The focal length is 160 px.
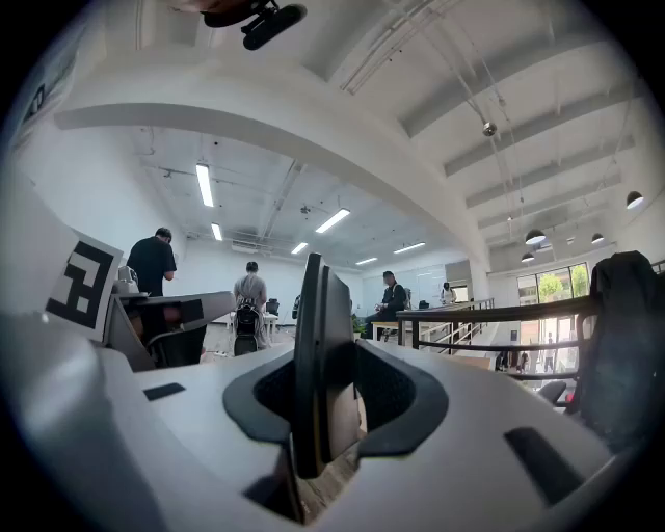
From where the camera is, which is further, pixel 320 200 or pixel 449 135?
pixel 320 200

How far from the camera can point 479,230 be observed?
4353mm

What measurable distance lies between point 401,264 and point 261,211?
19.251 feet

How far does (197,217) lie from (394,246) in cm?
759.7

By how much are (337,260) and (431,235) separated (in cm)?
425.7

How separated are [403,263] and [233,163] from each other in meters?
6.783

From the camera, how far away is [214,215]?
3953 mm

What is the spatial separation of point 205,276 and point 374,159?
6.431 metres

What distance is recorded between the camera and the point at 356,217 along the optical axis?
191.62 inches

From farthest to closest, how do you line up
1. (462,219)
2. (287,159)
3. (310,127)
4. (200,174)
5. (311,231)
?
(311,231)
(462,219)
(287,159)
(200,174)
(310,127)

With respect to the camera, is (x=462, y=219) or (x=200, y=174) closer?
(x=200, y=174)

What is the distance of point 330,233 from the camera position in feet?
19.568

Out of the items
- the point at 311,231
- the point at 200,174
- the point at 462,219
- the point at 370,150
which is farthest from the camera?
the point at 311,231

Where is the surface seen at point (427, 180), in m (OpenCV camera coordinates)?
(1.396, -1.263, 2.015)

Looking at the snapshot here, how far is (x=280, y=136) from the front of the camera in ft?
2.883

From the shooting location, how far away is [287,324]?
610.5 cm

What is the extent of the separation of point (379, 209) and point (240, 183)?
3.673 m

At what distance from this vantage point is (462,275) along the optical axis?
4741 millimetres

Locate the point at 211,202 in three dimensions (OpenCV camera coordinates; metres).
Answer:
(-2.474, -1.229, 2.538)

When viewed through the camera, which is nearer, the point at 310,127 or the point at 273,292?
the point at 310,127

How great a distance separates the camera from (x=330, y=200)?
3.998 metres

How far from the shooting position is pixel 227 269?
5326 millimetres

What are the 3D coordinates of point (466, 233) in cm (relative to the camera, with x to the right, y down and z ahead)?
(287.8, -66.9, 284.3)
